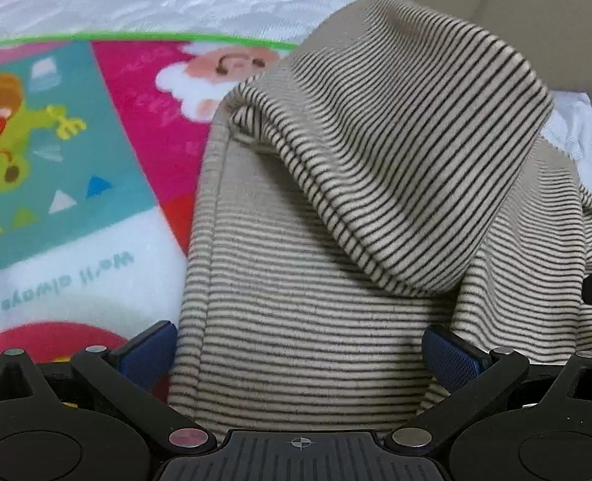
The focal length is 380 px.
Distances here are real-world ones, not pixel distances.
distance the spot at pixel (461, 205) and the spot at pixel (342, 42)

10.8 cm

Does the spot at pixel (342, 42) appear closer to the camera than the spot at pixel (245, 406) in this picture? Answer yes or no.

no

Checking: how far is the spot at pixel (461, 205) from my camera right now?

13.5 cm

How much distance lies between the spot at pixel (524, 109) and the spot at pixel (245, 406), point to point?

15.3 cm

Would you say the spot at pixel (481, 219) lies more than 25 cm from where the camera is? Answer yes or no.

no

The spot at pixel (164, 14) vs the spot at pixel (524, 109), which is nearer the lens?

the spot at pixel (524, 109)

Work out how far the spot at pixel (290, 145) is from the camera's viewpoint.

16.6 cm

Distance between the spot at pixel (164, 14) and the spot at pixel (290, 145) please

24.6 cm

